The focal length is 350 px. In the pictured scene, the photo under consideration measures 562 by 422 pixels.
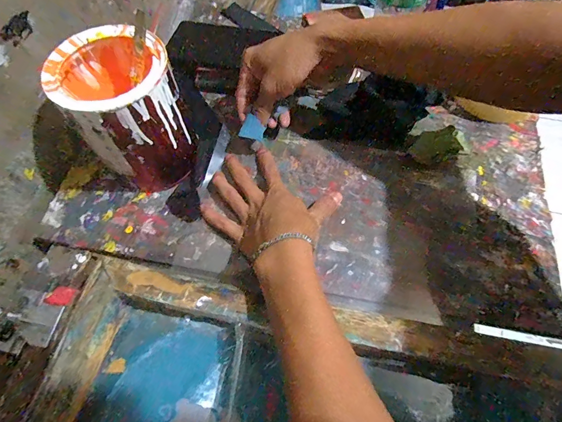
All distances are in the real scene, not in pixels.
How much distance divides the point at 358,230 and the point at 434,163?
0.409 ft

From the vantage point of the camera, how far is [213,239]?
1.230 feet

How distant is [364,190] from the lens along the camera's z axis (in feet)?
1.31

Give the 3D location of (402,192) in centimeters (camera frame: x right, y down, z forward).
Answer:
(13.9, -2.1, 39.6)

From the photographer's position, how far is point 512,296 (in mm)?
338

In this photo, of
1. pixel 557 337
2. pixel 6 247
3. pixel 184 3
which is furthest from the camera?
pixel 184 3

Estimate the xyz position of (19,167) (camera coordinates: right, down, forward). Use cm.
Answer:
(-27.5, -4.6, 36.4)

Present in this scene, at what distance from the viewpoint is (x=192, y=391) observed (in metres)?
0.31

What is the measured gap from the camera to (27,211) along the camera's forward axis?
1.252 feet

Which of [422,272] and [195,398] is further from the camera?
[422,272]

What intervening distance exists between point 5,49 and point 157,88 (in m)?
0.15

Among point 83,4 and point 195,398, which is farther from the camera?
point 83,4

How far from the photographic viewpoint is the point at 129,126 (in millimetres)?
308

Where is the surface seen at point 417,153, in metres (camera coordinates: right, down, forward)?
(0.160, -0.067, 0.407)

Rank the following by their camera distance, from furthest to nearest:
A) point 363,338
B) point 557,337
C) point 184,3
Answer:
point 184,3 → point 557,337 → point 363,338

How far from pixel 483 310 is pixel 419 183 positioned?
0.15m

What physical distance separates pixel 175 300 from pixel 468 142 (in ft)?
1.24

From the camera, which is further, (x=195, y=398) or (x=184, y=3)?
(x=184, y=3)

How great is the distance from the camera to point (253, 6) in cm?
68.1

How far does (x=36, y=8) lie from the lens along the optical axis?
34.6cm

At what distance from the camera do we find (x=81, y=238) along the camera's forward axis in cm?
37.9

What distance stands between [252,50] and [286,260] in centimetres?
23.6

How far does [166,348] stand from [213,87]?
33.2cm
